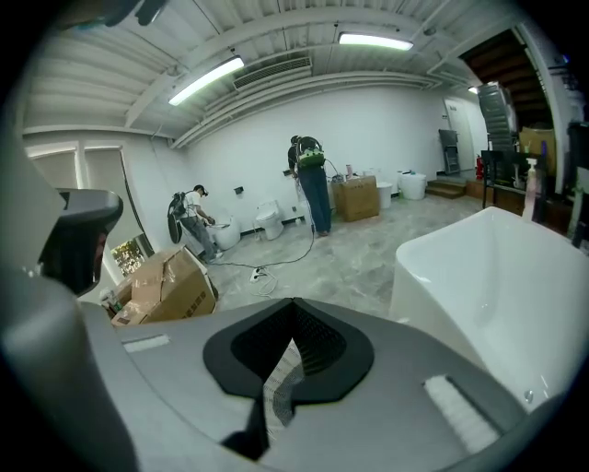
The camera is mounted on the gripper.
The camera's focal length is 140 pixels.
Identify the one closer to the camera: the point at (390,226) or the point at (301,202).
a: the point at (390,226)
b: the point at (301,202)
a
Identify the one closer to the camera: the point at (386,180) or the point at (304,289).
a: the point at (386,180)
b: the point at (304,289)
b
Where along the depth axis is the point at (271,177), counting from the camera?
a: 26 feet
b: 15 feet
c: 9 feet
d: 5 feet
c
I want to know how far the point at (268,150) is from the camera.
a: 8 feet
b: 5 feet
a
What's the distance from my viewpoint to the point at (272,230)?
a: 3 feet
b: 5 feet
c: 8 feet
c
